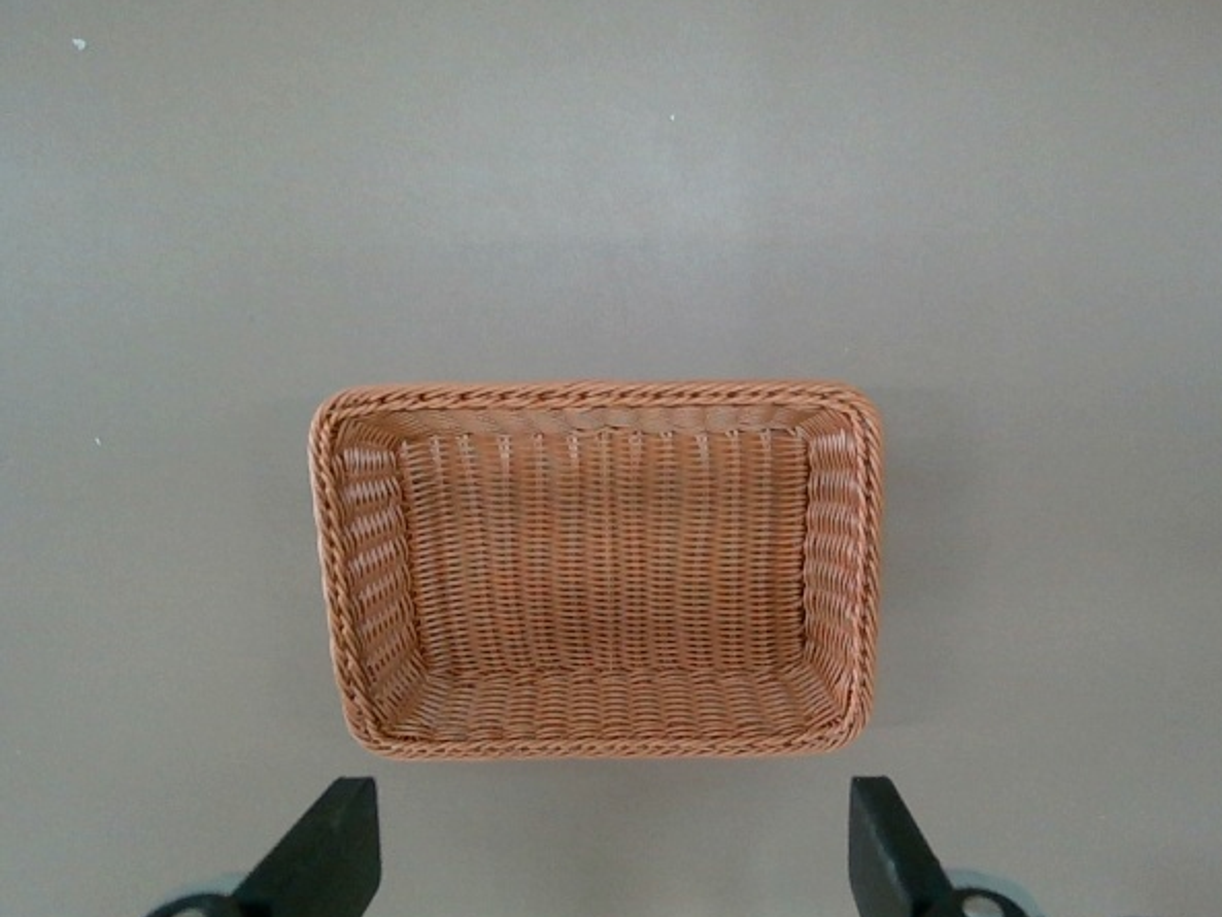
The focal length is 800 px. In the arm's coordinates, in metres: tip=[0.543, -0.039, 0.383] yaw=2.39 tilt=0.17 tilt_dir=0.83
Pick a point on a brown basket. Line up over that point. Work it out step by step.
Brown basket: at (371, 590)
Going straight down, the gripper lands at: (648, 443)
Gap right in the picture ≈ -0.181 m
Gap up in the picture ≈ -0.084 m
Picture right, in the arm's axes = (cos(yaw), sin(yaw)) = (cos(2.39), sin(2.39)) = (-0.731, 0.683)
Picture up, in the arm's axes = (-sin(yaw), cos(yaw)) = (-0.683, -0.731)
Move = gap right × picture right + gap up × picture up = -0.181 × (-0.731, 0.683) + (-0.084) × (-0.683, -0.731) = (0.190, -0.062) m
Target = tip + move = (0.543, -0.039) + (0.190, -0.062) = (0.733, -0.101) m
Distance to move = √(0.190² + (-0.062)²) = 0.200 m
Lined up before moving (within 0.02 m)? 0.200 ≥ 0.02, so no
